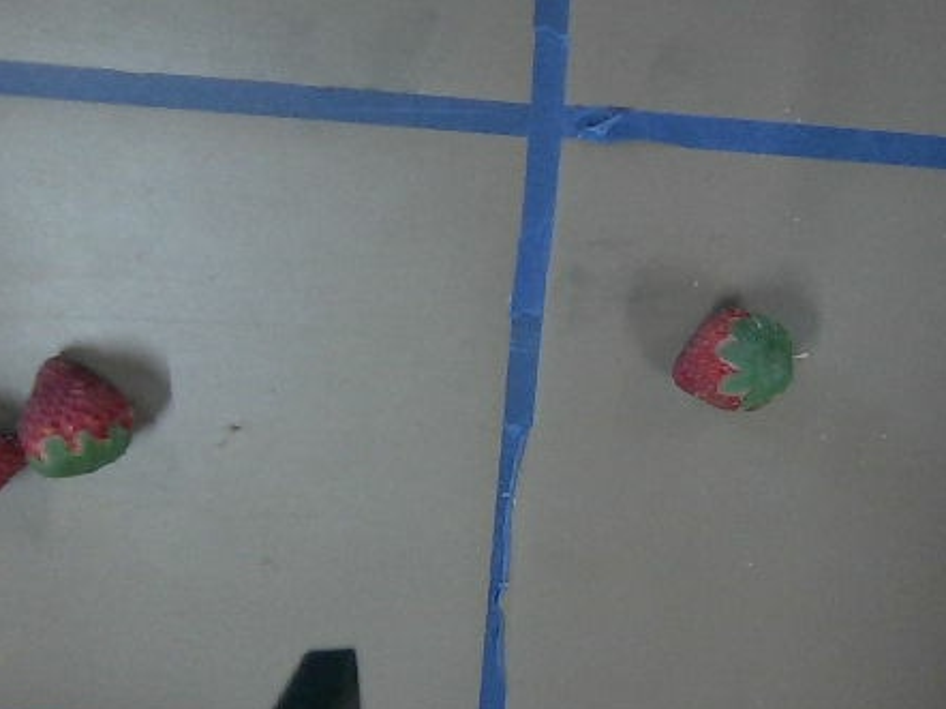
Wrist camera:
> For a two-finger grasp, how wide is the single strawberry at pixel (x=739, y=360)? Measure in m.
around 0.033 meters
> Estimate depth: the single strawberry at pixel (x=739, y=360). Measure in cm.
around 29.4 centimeters
